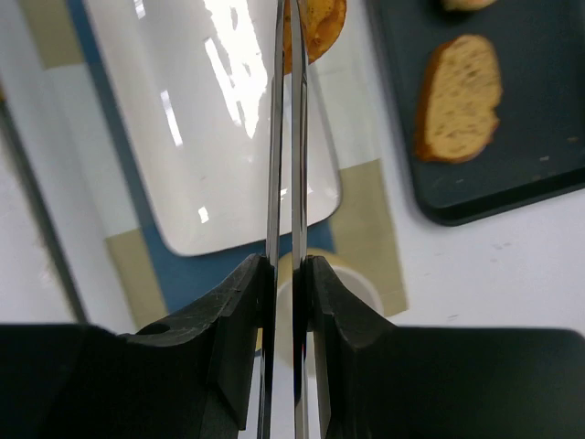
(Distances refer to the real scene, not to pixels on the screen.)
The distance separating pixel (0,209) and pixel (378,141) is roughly 32.7 cm.
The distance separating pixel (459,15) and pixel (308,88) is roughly 16.5 cm.
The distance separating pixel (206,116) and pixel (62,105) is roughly 11.4 cm.
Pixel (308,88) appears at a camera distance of 30.1 cm.
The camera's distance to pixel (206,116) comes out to 29.9 cm.
